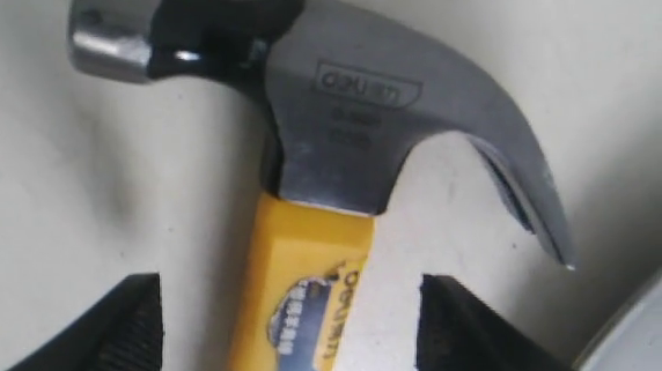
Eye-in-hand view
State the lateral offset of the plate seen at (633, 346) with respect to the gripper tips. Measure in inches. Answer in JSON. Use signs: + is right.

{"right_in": 3.6}

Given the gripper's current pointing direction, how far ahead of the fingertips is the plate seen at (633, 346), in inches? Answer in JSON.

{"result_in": 1.1}

